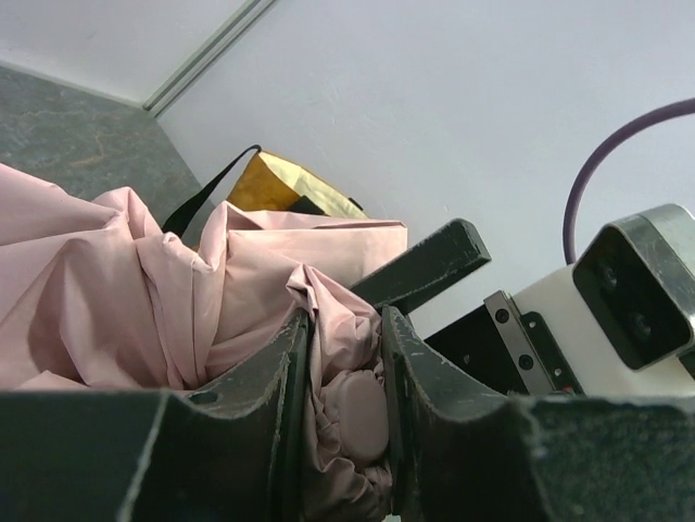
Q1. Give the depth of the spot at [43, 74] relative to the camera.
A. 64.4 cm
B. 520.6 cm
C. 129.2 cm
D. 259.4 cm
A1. A

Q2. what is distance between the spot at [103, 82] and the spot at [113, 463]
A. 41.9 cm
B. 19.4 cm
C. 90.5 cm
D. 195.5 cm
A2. C

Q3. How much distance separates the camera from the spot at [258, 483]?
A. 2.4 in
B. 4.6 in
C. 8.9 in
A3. A

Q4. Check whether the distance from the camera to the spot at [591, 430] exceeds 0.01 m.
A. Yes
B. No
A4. A

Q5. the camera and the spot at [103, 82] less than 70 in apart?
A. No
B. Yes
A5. B

